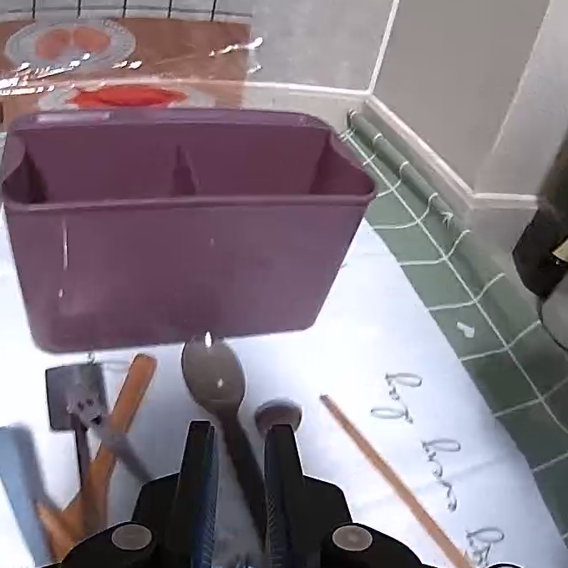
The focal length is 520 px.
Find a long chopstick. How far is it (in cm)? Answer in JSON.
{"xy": [451, 550], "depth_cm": 22.9}
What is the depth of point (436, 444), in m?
0.278
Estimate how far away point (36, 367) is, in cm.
27.4
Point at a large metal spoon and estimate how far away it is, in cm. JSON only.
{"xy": [210, 365], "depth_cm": 29.3}
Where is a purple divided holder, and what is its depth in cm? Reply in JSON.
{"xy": [159, 225], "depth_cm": 23.2}
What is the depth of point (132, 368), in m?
0.282
